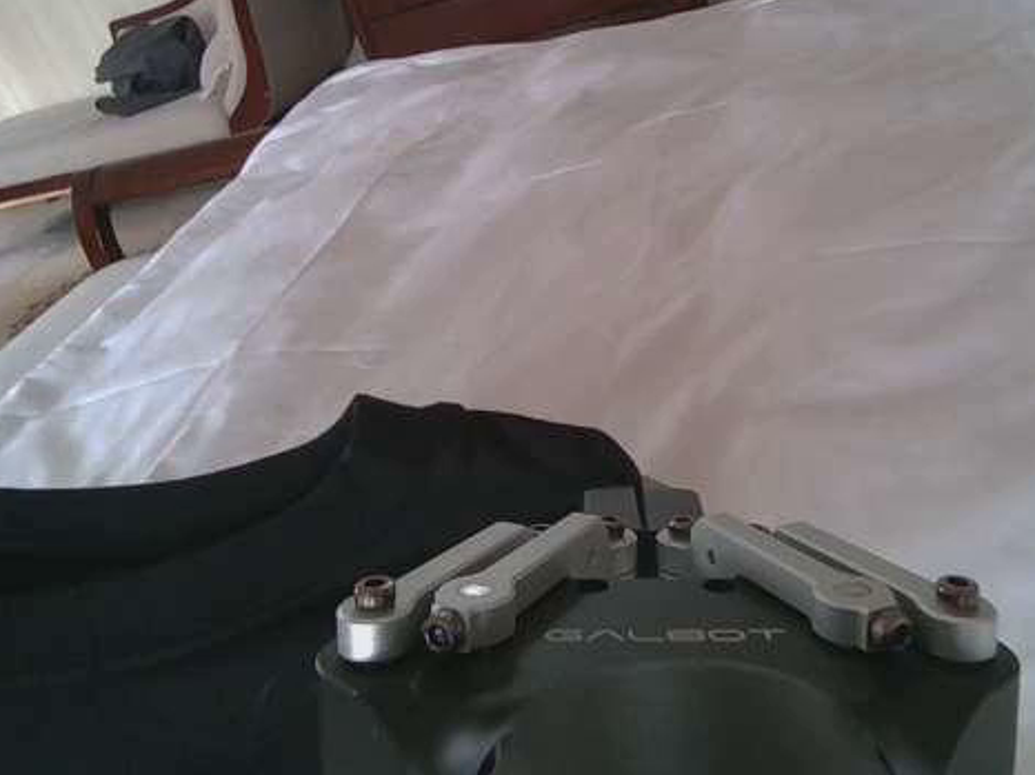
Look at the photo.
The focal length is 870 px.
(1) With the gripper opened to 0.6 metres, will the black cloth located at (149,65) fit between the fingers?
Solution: yes
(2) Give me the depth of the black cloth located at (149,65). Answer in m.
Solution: 3.00 metres
